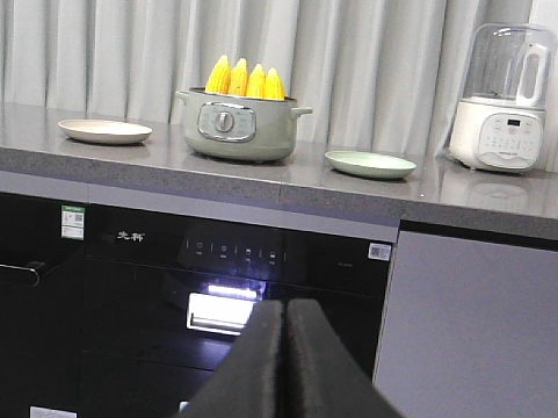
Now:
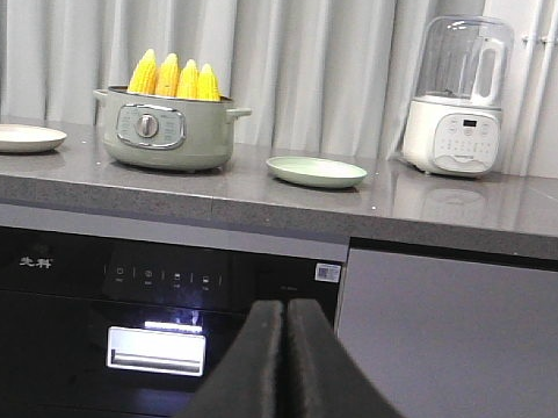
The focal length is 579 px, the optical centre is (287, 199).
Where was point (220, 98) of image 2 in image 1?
[285, 98]
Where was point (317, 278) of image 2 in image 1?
[370, 256]
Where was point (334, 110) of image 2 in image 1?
[386, 110]
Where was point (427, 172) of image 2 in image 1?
[472, 168]
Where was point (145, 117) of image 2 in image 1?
[222, 114]
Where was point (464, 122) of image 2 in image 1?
[508, 121]
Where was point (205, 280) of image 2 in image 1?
[272, 255]
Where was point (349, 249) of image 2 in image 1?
[399, 231]
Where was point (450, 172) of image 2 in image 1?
[495, 168]
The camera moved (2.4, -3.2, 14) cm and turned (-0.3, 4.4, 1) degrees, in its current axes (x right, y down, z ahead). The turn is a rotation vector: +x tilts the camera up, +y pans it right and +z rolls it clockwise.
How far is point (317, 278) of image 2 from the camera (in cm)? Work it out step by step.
Same point in image 1: (370, 256)
Lens distortion: small
Without the rotation = (370, 256) rotated by (0.3, -4.4, -1) degrees = (326, 251)
Shift in y = 251 - 278 = -27 px
Pixels from centre = 251 - 199 = 52 px
Depth = (focal length * move down - pixels from centre * move ahead) / shift = (579 * (-3.2) - 52 * 14) / (-27) = (-1852.8 - 728) / (-27) = -2580.8 / (-27) = 95.6 cm
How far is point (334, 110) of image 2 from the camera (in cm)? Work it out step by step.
Same point in image 1: (386, 110)
Lens distortion: small
Without the rotation = (386, 110) rotated by (0.3, -4.4, -1) degrees = (339, 106)
Shift in x = 339 - 334 = 5 px, too small to triangulate
Depth ~ 152.2 cm
